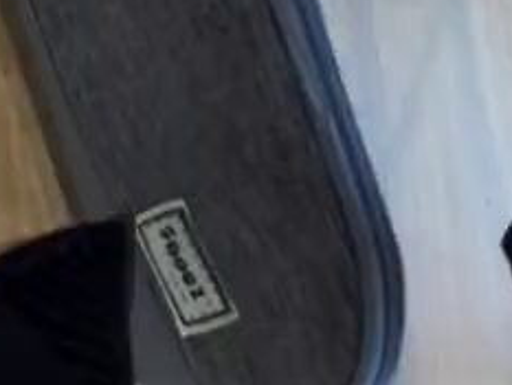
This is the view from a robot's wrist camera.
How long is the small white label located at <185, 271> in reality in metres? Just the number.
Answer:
0.038
